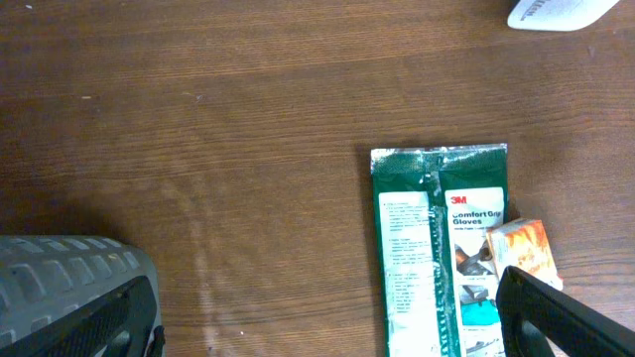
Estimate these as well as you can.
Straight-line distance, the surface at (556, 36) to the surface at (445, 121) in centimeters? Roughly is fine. 16
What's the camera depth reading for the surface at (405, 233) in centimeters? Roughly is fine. 32
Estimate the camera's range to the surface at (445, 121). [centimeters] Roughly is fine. 35
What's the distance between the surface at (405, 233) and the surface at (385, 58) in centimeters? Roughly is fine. 19
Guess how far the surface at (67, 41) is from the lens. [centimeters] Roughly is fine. 36
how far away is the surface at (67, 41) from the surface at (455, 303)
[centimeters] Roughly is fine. 51
